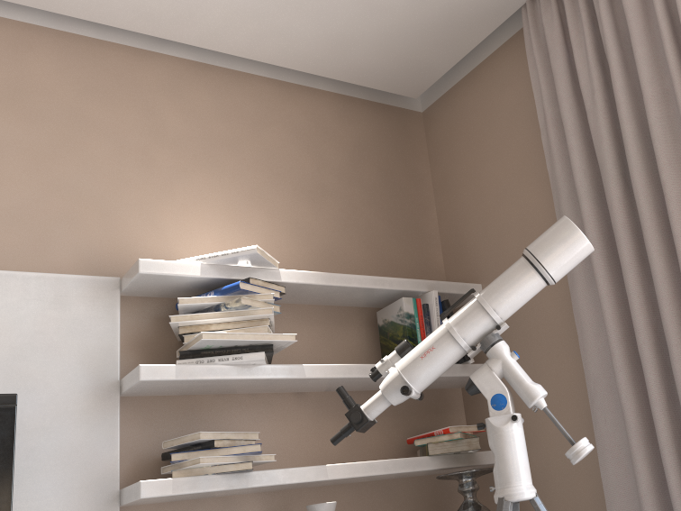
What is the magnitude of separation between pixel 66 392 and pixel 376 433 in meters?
1.08

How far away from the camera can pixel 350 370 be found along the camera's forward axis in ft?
8.98

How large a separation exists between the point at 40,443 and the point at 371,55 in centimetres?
182

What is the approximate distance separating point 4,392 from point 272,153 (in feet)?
4.20

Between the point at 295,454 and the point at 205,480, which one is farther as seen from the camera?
the point at 295,454

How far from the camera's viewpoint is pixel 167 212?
2881 millimetres

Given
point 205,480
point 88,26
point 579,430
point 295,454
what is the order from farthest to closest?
1. point 88,26
2. point 295,454
3. point 579,430
4. point 205,480

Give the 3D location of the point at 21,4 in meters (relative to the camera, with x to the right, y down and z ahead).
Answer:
(-1.04, -0.83, 2.78)

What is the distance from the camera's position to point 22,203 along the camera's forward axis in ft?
8.74

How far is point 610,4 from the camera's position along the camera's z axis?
8.21 ft

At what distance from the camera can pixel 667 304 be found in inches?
83.6

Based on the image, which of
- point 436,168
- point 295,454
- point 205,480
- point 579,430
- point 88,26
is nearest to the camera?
point 205,480

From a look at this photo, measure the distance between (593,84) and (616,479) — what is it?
4.12ft

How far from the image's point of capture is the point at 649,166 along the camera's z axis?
7.50ft

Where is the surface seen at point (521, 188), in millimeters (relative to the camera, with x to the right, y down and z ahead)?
(692, -257, 2984)

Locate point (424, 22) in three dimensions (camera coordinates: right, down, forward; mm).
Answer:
(321, -887, 2992)

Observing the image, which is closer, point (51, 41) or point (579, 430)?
point (579, 430)

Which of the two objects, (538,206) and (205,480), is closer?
(205,480)

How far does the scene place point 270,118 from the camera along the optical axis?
3.22 metres

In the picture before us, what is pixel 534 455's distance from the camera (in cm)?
281

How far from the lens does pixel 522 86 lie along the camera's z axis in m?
3.03

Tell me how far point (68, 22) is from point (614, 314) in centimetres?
213

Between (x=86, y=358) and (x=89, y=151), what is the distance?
720 mm
